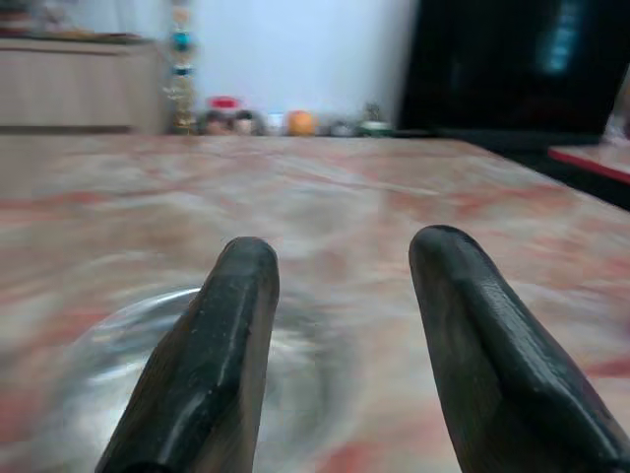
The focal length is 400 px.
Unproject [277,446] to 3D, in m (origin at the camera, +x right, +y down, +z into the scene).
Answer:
(-0.022, 0.114, 0.213)

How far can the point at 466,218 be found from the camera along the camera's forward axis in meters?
0.522

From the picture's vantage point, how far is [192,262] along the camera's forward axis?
38.1cm

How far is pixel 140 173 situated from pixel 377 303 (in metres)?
0.452

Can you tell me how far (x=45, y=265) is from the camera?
0.364 m

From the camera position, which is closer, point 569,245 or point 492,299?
point 492,299

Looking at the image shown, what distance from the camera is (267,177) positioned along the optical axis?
2.028 feet

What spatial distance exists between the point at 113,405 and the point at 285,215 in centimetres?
31.3

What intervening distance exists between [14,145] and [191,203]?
0.621m

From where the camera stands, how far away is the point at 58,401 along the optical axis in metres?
0.190

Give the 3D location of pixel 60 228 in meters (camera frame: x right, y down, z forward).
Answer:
(-0.284, -0.009, 0.433)

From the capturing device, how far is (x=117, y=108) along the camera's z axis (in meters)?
0.878

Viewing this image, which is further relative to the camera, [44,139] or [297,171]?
[44,139]

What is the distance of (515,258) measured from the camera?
16.84 inches

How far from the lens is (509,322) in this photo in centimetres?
6.3

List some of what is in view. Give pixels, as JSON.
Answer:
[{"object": "clear round glass dish", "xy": [119, 356]}]

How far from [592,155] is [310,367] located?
0.959 m

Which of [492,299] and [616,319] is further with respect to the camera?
[616,319]
